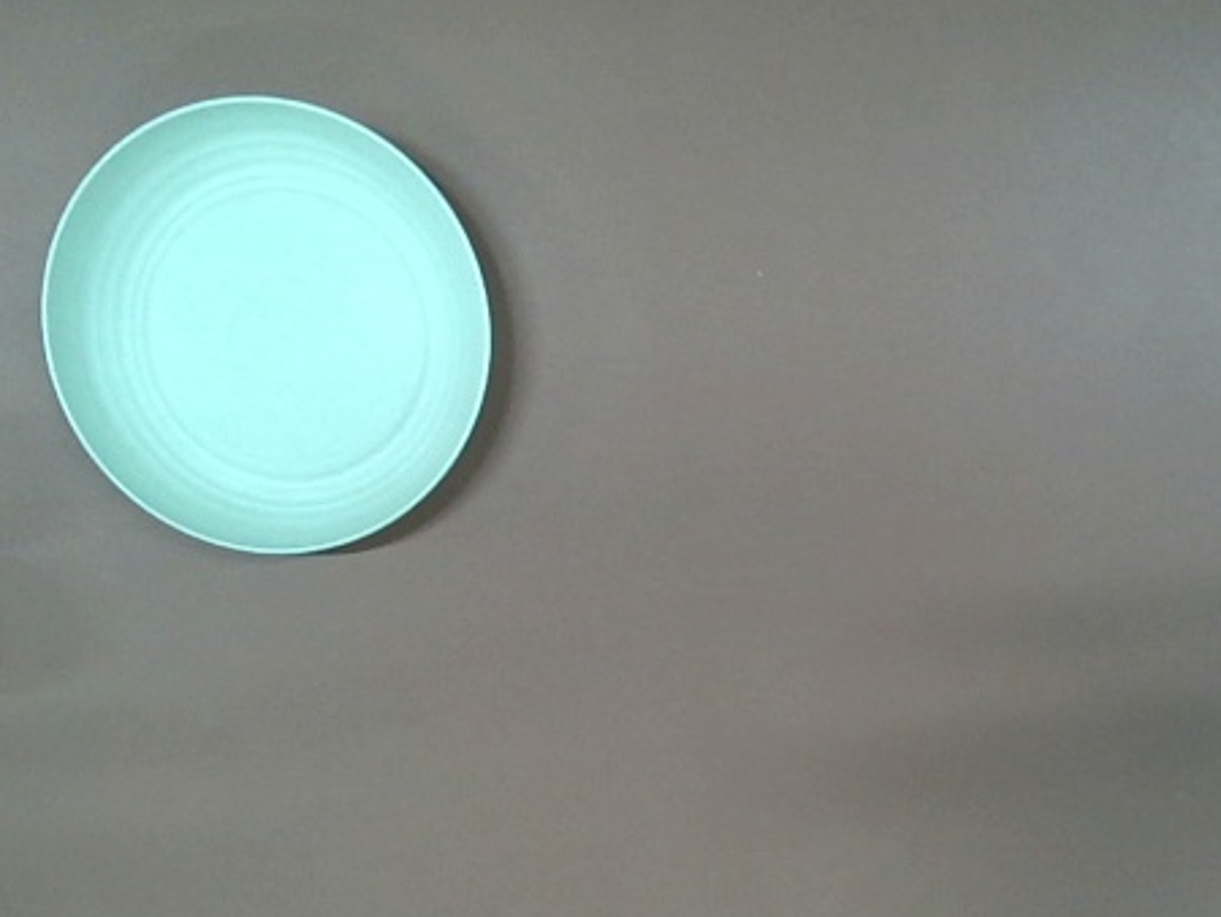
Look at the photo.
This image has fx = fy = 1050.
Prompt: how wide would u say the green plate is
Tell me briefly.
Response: The estimated width of the green plate is 8.7 in.

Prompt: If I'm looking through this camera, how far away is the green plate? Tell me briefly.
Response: Relative to the camera, the green plate sits at a depth of 21.6 in.

